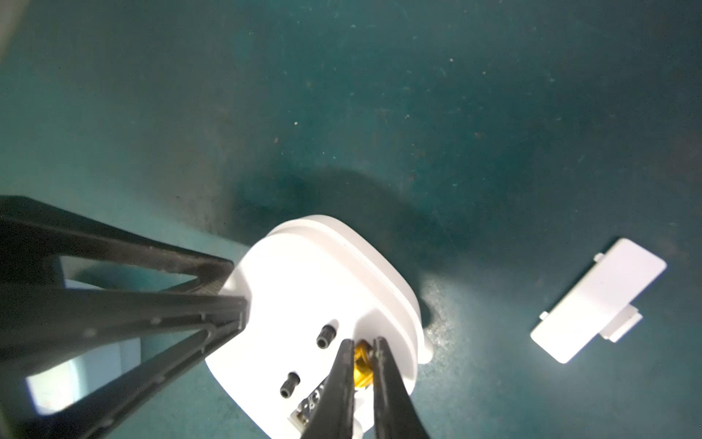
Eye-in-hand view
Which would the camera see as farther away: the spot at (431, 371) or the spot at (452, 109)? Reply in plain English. It's the spot at (431, 371).
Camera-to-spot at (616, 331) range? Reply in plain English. 0.111 m from the camera.
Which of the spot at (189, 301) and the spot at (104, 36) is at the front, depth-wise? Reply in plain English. The spot at (189, 301) is closest.
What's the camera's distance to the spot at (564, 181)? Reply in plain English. It's about 0.110 m away.
